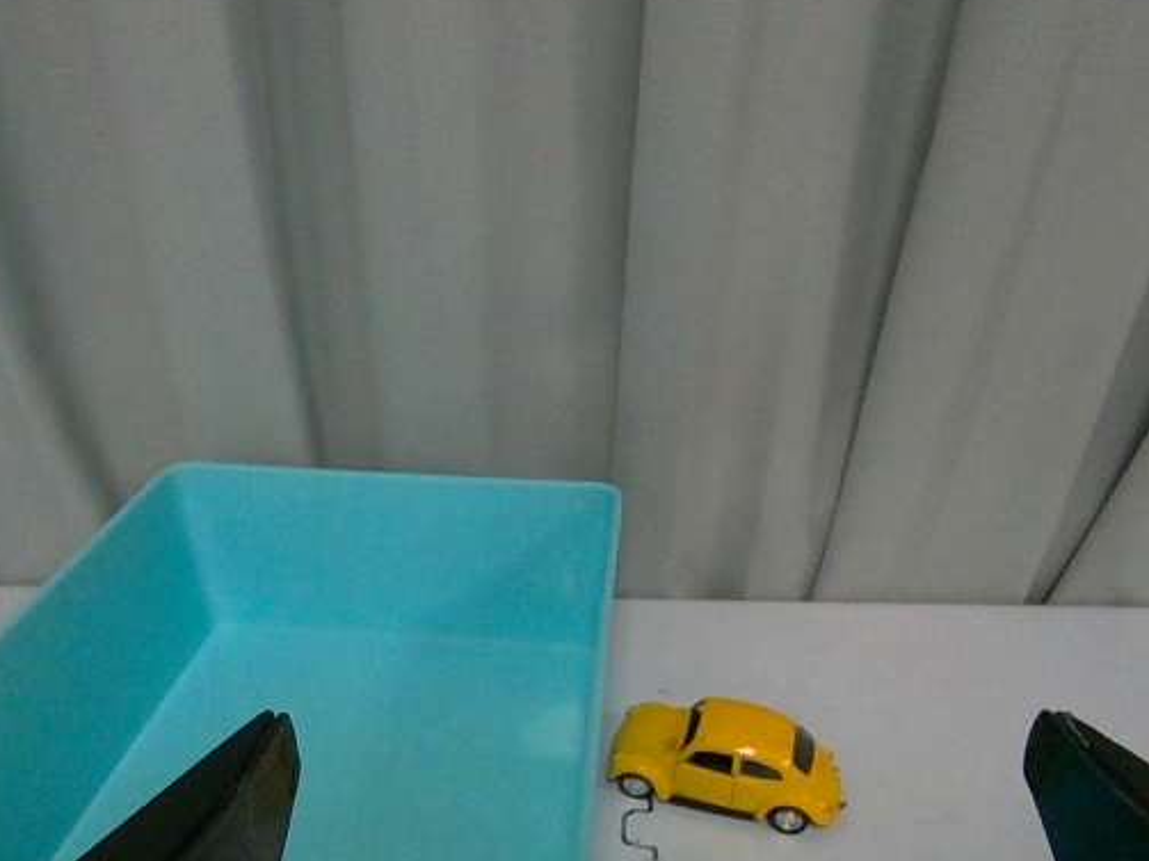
### Planning a pinch grasp on the toy at pixel (732, 754): how wide is it in cm?
4.8 cm.

### Next: overall length of the toy at pixel (732, 754). I need it in cm.
10.1 cm.

